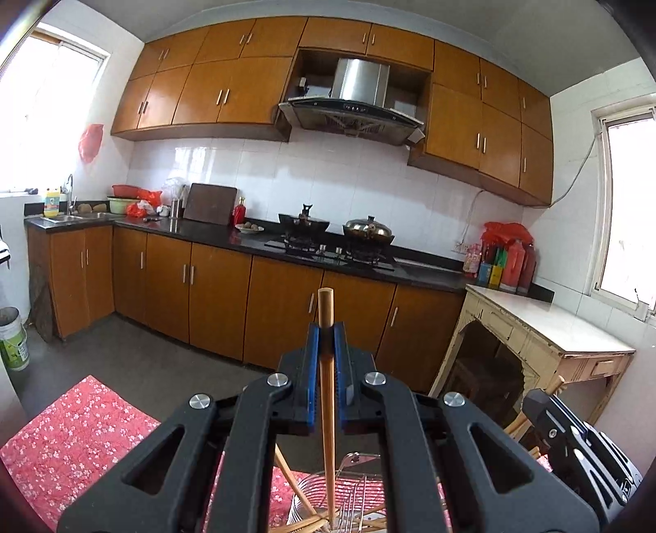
Determine whether pixel (459,325) or pixel (220,204) is closer to the camera.
Pixel (459,325) is closer to the camera.
Compute the depth of pixel (498,103) in camera coordinates. (Unit: meters) A rough figure will do.
Its depth is about 1.1 m.
is the camera less than 2 m away from pixel (400,314)
Reply YES or NO.
YES
Estimate the distance between the camera and pixel (392,363). (Unit: meters) A rough figure will do.
Around 1.3 m.
